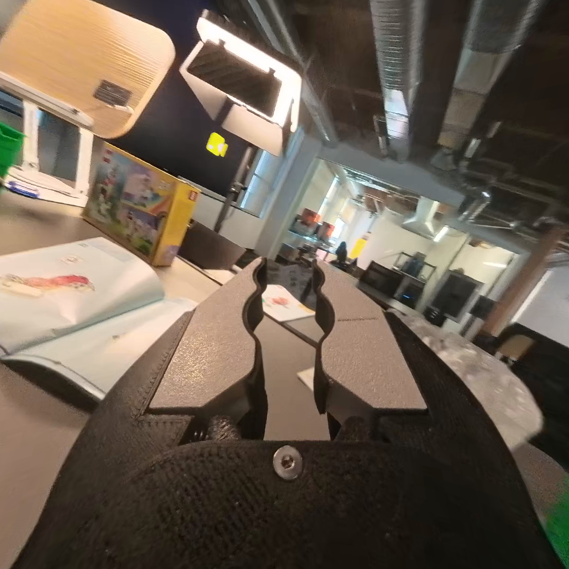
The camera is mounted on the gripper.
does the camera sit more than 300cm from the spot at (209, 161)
no
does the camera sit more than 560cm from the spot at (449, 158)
no
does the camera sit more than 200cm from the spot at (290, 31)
yes
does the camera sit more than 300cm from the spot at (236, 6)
no
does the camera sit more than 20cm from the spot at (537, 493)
yes
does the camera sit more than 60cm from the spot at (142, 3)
yes
